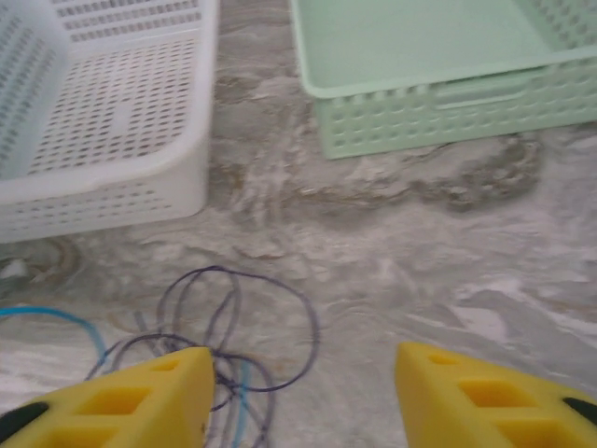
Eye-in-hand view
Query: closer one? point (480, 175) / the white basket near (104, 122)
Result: Point (480, 175) is closer.
